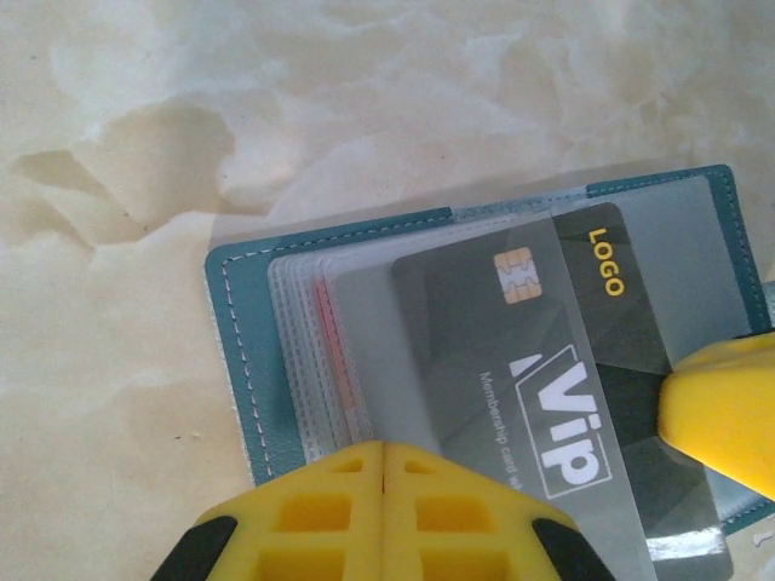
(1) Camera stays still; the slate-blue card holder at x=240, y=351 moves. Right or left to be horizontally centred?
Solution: Right
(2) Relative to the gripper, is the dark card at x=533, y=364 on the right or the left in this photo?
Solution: Right
